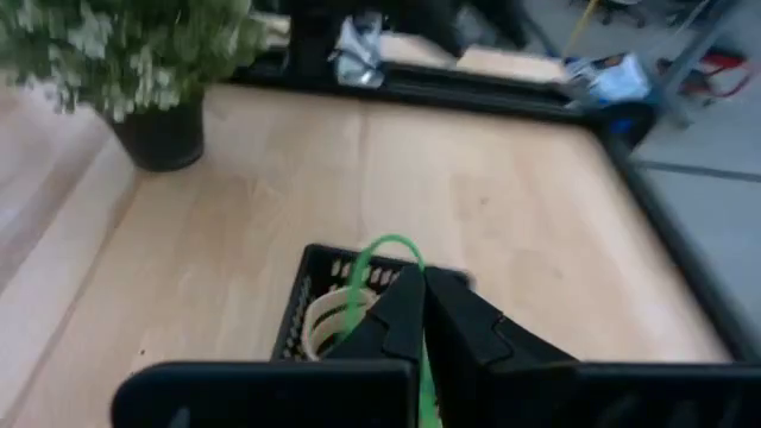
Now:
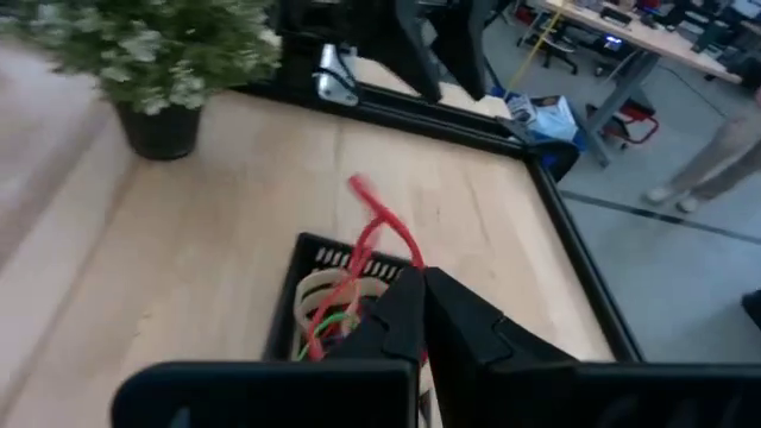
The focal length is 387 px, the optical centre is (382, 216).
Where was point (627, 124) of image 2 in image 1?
[710, 76]
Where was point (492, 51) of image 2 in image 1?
[543, 16]
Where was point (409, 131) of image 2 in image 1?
[446, 109]
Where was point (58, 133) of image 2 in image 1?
[61, 152]
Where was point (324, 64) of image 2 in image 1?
[340, 45]
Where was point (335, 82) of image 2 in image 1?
[355, 63]
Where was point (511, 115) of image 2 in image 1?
[568, 81]
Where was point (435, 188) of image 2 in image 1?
[480, 172]
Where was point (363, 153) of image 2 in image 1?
[392, 140]
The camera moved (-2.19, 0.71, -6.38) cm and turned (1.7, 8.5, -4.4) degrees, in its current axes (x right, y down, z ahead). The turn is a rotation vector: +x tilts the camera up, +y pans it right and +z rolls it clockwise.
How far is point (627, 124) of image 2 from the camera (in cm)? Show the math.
Match in image 1: (710, 76)
Lens distortion: small
With the camera's turn undone = (710, 76) rotated by (-1.7, -8.5, 4.4) degrees = (627, 123)
Disparity in y = 123 - 124 = -1 px, too small to triangulate
Estimated depth ≈ 296.3 cm
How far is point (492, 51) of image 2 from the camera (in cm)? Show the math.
Match in image 1: (543, 16)
Lens distortion: small
With the camera's turn undone = (543, 16) rotated by (-1.7, -8.5, 4.4) degrees = (491, 50)
Disparity in x = 491 - 492 = -1 px, too small to triangulate
Estimated depth ≈ 343.1 cm
